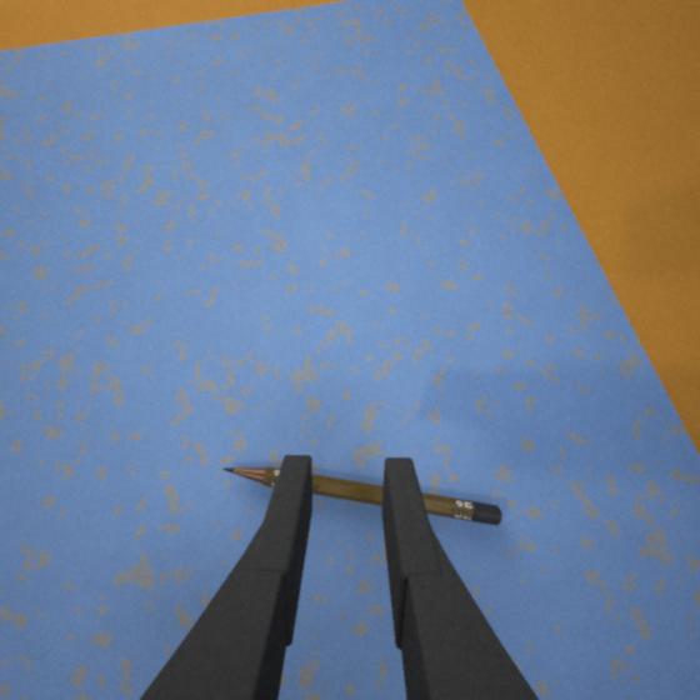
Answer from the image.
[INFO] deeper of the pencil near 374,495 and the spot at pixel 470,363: spot at pixel 470,363
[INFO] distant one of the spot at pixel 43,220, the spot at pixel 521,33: spot at pixel 521,33
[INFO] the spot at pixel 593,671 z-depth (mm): 139
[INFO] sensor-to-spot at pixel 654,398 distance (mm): 173
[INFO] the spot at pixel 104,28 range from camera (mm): 253
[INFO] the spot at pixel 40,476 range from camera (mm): 158
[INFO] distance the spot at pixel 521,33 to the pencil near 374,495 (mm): 340
